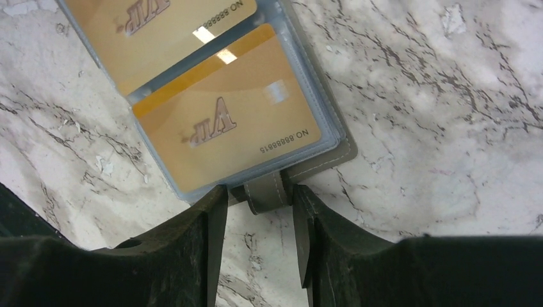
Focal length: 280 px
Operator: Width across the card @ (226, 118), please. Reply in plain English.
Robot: 5.1 cm
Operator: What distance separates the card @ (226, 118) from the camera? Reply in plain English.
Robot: About 12.4 cm from the camera.
